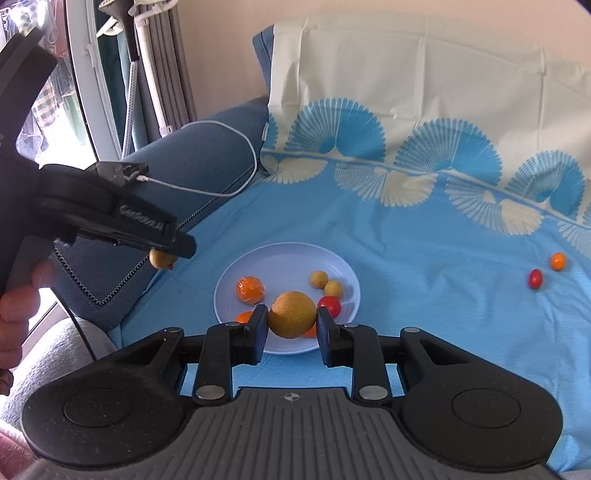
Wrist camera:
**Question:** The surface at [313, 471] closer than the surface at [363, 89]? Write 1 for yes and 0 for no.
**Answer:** 1

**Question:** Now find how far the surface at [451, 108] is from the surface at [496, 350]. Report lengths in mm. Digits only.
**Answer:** 519

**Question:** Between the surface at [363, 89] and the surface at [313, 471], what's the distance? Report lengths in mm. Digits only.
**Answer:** 695

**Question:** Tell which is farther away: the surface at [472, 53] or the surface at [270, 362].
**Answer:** surface at [472, 53]

